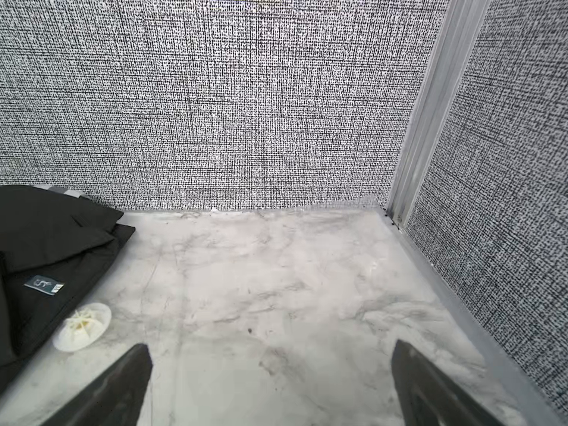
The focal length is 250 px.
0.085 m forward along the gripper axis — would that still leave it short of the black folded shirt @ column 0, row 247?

yes

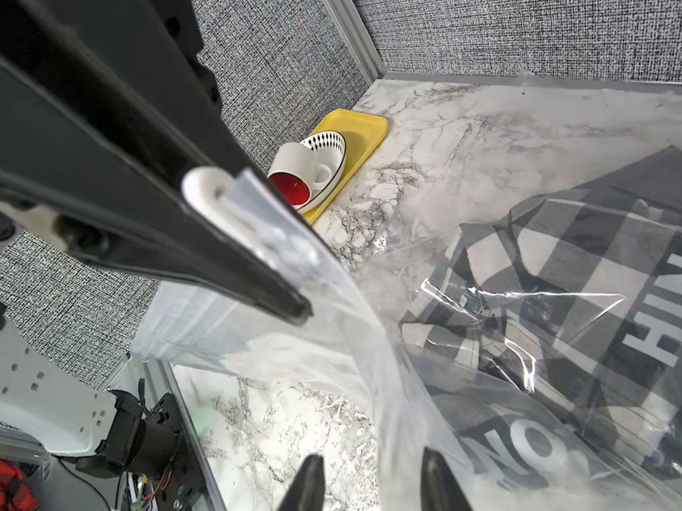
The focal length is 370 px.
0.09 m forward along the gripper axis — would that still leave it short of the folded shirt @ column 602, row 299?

yes

